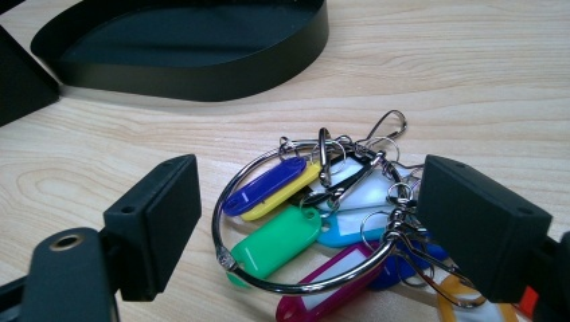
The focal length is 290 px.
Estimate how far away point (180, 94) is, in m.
0.214
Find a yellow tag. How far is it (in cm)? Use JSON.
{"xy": [266, 205], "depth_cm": 13.2}
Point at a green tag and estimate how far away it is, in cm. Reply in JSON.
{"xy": [269, 247], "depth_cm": 12.6}
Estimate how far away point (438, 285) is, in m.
0.107
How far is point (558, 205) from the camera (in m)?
0.120
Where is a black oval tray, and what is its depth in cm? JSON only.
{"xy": [196, 50], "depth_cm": 26.2}
